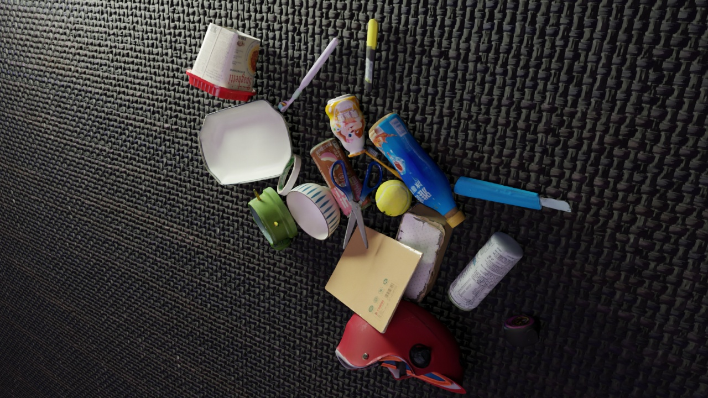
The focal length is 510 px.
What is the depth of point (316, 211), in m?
0.96
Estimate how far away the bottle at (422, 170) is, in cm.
86.3
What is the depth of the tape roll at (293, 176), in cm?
101.6
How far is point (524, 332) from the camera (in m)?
0.84
